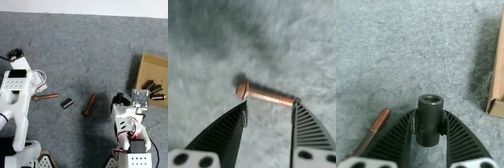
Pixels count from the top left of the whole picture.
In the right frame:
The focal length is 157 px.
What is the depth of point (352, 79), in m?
0.213
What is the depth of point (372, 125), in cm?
17.0
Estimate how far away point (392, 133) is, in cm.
9.5
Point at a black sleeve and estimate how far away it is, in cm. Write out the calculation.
Location: (430, 117)
Endpoints: (424, 146), (432, 94)
Apparent span = sqrt((432 - 424)^2 + (146 - 94)^2) = 53 px
Physical span: about 4.1 cm
Depth = focal length * physical span / apparent span = 157 * 4.1 / 53 = 12.1 cm
